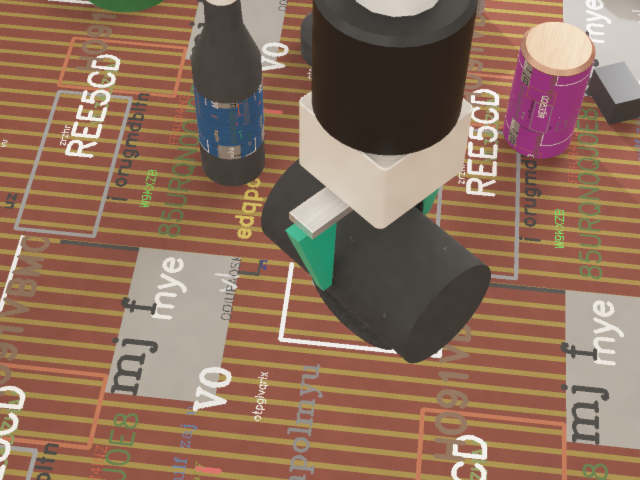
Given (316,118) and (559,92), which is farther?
(559,92)

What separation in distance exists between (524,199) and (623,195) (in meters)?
0.093

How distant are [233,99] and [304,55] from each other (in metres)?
0.200

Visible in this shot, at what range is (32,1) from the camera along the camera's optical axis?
1.257 metres

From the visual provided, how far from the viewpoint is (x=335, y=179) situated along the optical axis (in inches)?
22.58

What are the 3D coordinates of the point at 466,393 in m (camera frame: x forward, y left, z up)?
(0.999, -0.121, -0.127)

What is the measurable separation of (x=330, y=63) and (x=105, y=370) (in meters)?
0.561

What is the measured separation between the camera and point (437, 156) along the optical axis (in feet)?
1.846

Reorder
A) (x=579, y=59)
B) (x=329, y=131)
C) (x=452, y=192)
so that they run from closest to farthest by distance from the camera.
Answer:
(x=329, y=131) < (x=579, y=59) < (x=452, y=192)

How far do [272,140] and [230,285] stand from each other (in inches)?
6.65

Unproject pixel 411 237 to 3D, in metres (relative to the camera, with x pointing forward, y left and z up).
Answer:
(0.616, -0.047, 0.001)

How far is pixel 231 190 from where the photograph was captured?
1.118m

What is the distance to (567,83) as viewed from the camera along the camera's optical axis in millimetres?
1055

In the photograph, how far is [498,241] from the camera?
108.9 cm

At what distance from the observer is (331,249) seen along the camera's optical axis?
1.982 feet

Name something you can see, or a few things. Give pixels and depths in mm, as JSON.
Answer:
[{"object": "mug", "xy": [387, 273], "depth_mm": 609}, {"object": "can", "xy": [548, 89], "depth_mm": 1062}]

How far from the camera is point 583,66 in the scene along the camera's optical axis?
3.445 feet

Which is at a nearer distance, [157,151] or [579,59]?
[579,59]
